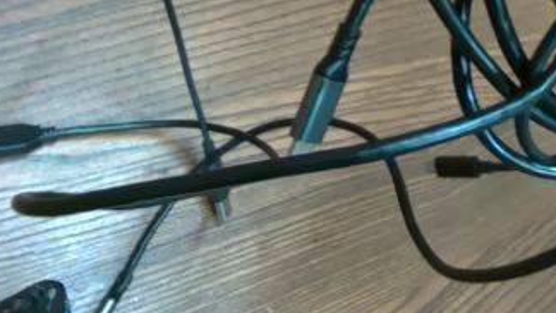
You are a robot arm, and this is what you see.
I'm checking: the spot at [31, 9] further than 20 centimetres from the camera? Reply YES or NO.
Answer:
YES
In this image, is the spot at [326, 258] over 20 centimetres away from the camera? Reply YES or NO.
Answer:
YES
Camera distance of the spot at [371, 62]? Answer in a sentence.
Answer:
Its depth is about 43.5 centimetres.
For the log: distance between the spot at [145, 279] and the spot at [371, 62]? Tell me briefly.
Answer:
Estimated: 23.1 centimetres.
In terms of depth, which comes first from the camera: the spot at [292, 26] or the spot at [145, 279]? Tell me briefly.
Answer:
The spot at [145, 279].
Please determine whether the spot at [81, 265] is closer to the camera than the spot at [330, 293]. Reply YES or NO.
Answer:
YES
